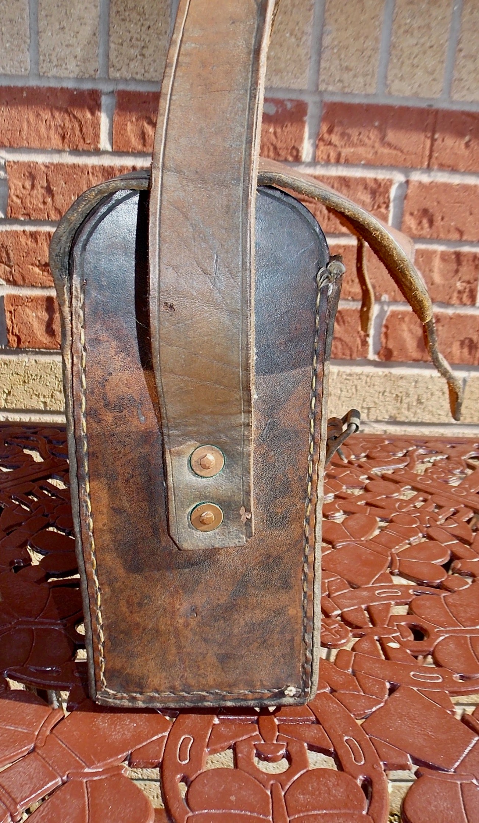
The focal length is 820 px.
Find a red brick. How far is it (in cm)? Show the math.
Pixel: (51, 186)
Edges: (8, 197), (133, 166)
Size in the image = √((133 − 8)² + (197 − 166)²) = 129 px
Physical size ≈ 13.5 cm
Depth = focal length × physical size ÷ size in the image = 820 × 13.5 ÷ 129 = 85.8 cm
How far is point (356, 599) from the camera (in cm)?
62.0
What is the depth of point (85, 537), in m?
0.502
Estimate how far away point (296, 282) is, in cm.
49.3
